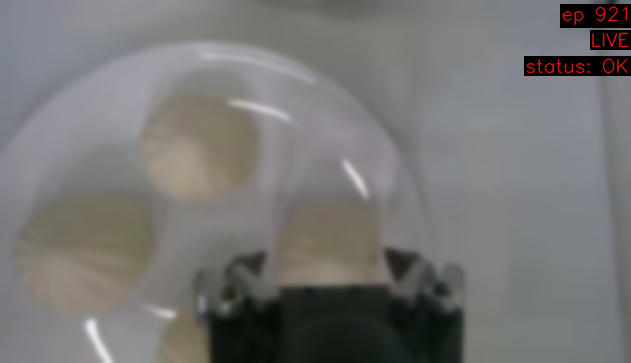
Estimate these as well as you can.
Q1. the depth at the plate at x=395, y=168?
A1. 25.8 cm.

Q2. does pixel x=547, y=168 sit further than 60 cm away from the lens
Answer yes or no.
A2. No.

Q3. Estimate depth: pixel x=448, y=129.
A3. 28.8 cm.

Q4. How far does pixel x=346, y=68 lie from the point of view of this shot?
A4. 28.3 cm.

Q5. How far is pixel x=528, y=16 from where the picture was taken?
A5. 31.4 cm.

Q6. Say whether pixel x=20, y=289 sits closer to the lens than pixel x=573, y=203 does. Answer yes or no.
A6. Yes.

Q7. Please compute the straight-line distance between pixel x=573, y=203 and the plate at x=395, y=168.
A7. 17.9 cm.

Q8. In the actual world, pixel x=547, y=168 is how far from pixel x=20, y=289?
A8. 43.4 cm.

